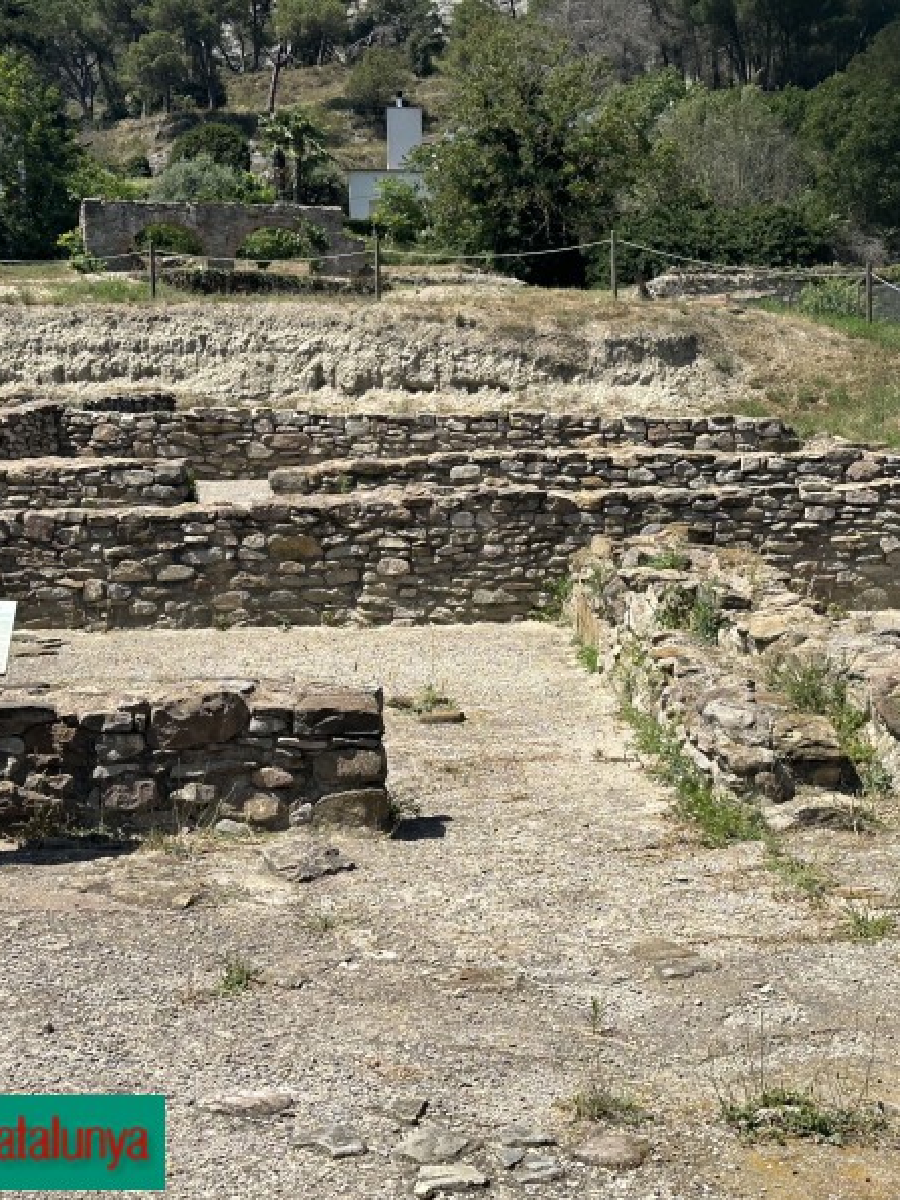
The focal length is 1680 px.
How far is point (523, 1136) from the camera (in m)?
4.023
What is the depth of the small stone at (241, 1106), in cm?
420.7
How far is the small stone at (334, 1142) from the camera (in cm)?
400.4
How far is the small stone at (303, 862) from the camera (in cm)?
651.2
